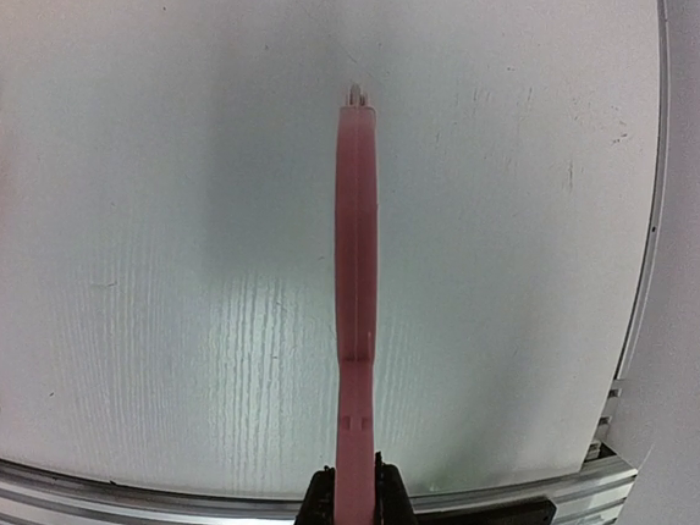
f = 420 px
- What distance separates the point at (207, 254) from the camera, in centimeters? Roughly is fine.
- 23 cm
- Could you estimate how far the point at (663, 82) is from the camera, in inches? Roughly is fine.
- 10 in
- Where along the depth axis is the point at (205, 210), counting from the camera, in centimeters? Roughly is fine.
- 22 cm
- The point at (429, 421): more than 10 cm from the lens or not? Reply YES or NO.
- YES
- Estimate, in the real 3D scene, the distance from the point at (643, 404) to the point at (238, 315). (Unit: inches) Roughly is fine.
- 14 in
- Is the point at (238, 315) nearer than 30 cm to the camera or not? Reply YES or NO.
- YES
